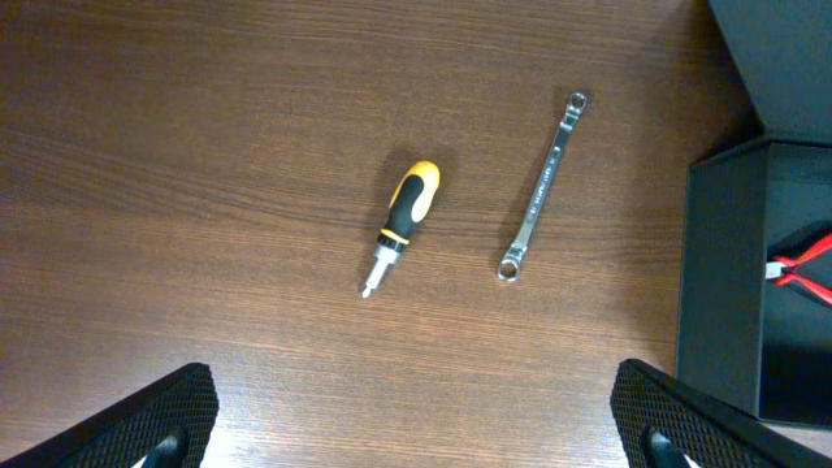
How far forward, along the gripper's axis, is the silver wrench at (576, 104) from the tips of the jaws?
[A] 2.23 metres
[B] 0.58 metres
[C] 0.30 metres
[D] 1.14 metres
C
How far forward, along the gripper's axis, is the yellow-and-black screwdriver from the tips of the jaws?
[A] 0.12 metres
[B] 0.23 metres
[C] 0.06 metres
B
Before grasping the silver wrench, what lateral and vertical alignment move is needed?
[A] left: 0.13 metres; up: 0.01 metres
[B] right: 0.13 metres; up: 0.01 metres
B
